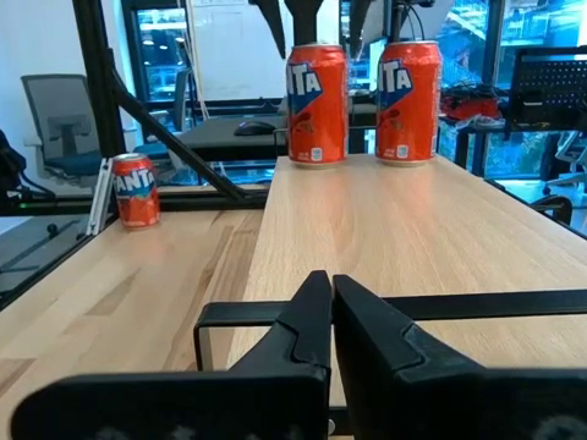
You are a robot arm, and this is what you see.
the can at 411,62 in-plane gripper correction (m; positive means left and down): [-0.10, -0.06]
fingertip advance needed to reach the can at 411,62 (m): 0.32
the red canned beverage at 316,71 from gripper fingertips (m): 0.33
